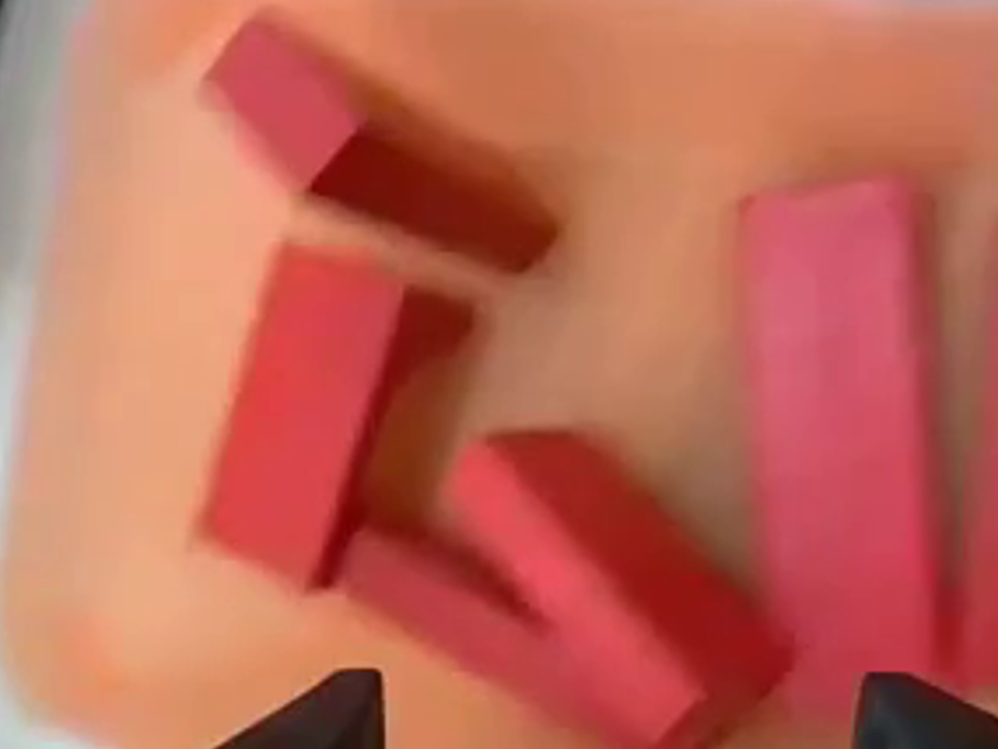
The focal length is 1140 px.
<question>When the wrist drifts right in the image from above the red block at (348, 148), is it going away from or toward the red bar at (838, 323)?</question>
<answer>toward</answer>
<question>Of the two sideways gaps around the red bar, is the gap to the left border the larger one?</question>
<answer>yes</answer>
